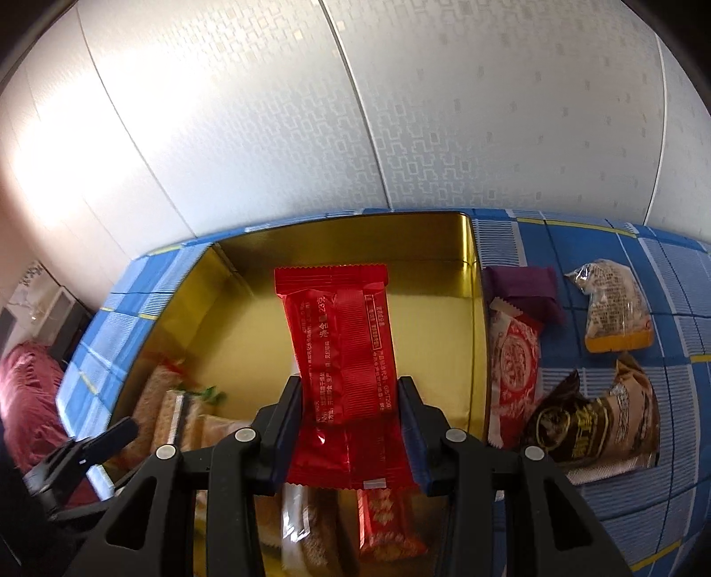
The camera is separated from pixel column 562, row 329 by 156 mm.
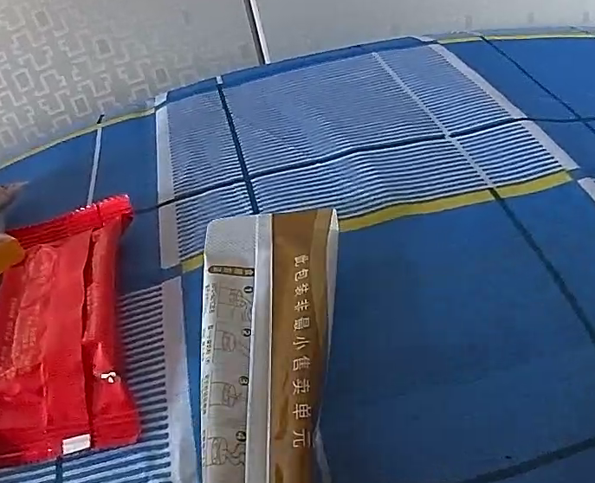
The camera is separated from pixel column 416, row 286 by 174 mm.
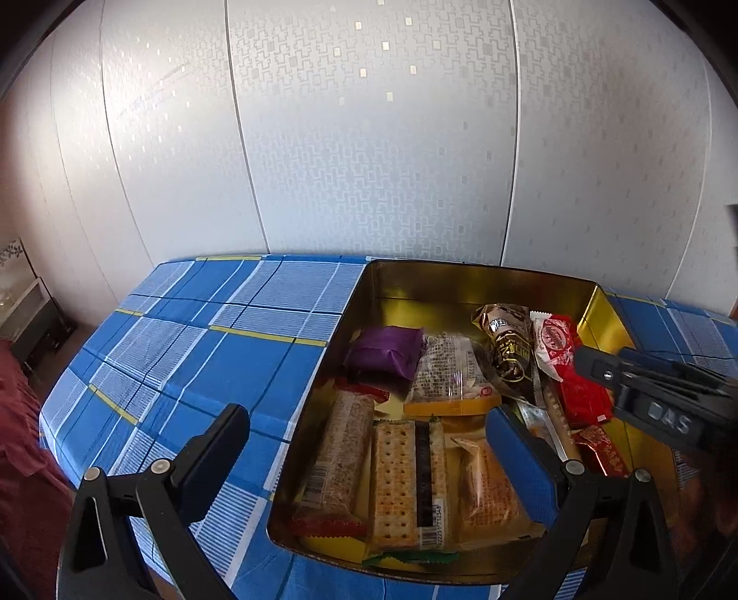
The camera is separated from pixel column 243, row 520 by 153 mm.
